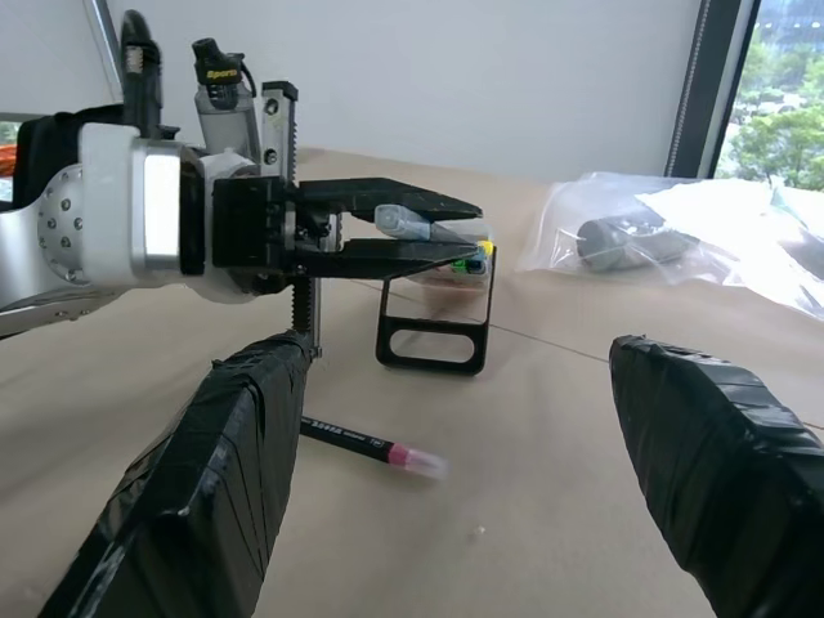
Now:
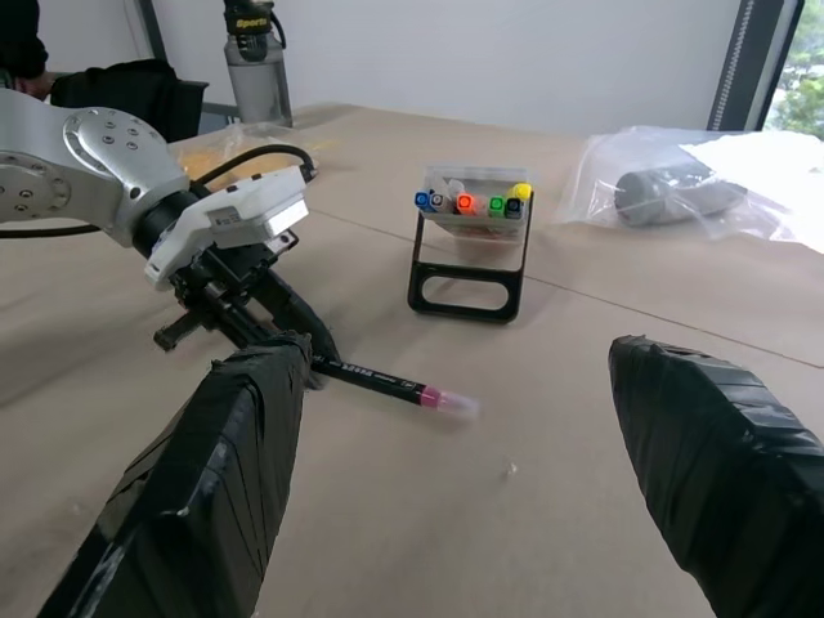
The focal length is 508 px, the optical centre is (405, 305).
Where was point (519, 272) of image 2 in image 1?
[484, 324]
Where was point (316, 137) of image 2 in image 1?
hidden
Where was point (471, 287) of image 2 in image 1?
[439, 339]
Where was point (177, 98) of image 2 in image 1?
hidden
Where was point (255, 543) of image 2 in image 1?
on the gripper
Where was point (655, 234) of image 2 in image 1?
[616, 280]
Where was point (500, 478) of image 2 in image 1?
[467, 540]
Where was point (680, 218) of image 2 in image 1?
[639, 263]
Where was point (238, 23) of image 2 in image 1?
[209, 74]
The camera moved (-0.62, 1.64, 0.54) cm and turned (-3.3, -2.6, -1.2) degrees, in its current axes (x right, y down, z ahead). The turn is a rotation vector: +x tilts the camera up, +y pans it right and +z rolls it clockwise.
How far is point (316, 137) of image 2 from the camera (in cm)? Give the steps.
In image 1: hidden, so can't triangulate
Estimated depth ≈ 71.1 cm
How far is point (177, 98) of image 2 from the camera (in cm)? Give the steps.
In image 1: hidden, so can't triangulate
Estimated depth ≈ 88.7 cm
